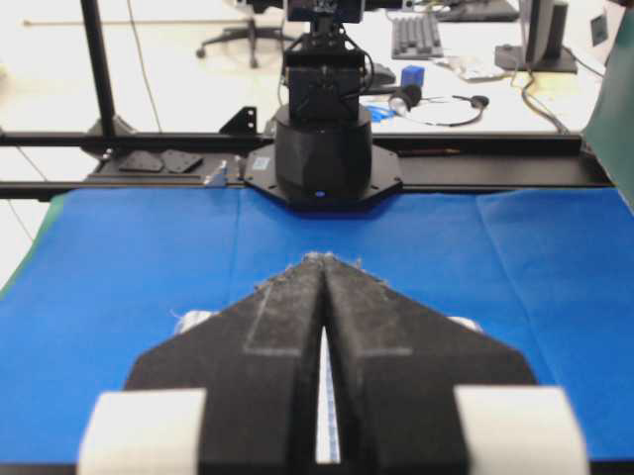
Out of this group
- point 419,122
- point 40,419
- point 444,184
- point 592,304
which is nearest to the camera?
point 40,419

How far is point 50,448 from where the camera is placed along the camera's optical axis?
463mm

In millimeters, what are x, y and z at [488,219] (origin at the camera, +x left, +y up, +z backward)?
(-207, 32, -757)

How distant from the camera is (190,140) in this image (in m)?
0.936

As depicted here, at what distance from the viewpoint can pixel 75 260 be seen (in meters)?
0.677

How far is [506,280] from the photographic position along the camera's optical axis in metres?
0.648

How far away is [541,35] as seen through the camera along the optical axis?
1.411 meters

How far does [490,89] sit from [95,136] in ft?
2.390

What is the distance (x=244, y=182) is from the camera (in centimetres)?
82.0

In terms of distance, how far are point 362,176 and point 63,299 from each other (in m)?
0.363

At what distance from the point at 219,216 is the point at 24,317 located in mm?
246

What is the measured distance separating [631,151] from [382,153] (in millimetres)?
304

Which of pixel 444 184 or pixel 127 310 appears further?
pixel 444 184

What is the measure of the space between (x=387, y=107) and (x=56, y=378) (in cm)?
78.3

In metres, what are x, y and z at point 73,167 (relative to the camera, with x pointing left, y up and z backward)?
(0.330, 0.109, -0.888)

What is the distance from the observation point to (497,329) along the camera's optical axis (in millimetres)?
585

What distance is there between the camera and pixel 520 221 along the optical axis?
0.754 metres

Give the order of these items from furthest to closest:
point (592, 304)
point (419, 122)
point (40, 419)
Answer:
point (419, 122), point (592, 304), point (40, 419)

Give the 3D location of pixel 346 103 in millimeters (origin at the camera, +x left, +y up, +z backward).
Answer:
(-37, 159, -714)

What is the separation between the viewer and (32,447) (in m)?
0.464

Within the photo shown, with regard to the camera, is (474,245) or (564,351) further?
(474,245)

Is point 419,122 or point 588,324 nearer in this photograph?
point 588,324

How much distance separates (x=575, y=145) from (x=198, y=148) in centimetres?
54.6
